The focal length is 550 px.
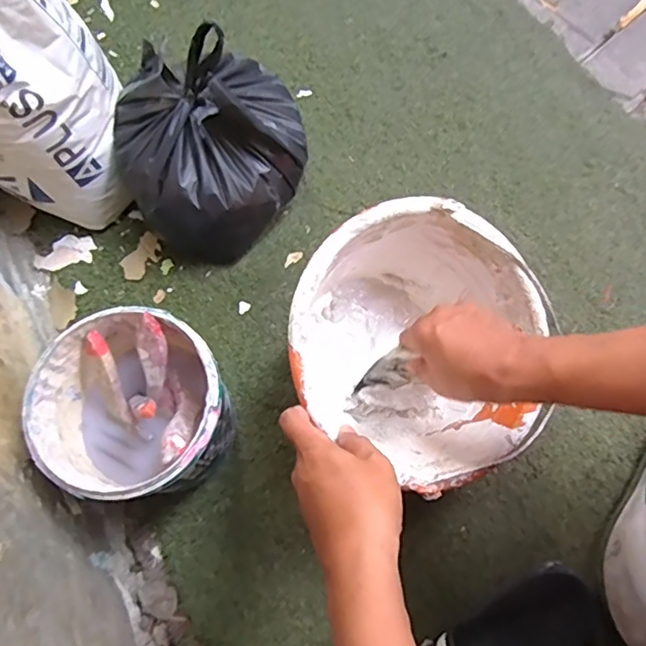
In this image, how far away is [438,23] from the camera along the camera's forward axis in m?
0.814

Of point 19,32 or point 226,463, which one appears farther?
point 226,463

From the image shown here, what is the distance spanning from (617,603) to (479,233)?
1.257ft

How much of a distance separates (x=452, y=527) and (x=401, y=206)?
34.3cm

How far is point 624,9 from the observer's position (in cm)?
83.6

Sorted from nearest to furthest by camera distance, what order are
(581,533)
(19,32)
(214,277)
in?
1. (19,32)
2. (581,533)
3. (214,277)

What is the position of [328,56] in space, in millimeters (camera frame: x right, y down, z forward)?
(9, -387, 793)

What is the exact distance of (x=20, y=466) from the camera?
49.3 cm

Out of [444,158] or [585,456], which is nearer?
[585,456]

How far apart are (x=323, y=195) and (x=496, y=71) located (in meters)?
0.322

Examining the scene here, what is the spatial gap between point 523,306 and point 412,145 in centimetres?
31.9

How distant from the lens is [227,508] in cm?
59.4

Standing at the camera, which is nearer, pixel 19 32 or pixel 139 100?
pixel 19 32

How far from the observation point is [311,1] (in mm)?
836

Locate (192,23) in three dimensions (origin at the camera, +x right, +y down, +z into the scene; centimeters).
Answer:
(-19.5, -44.8, 81.8)

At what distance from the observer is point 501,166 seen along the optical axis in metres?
0.723

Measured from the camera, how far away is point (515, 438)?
0.490m

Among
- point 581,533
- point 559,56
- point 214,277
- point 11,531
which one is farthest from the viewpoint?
point 559,56

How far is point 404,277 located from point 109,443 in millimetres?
355

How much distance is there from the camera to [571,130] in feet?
2.476

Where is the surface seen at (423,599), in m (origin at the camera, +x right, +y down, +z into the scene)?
(0.100, 0.275, 0.544)

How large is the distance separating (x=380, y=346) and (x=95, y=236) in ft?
1.304

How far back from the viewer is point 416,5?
83.0 cm
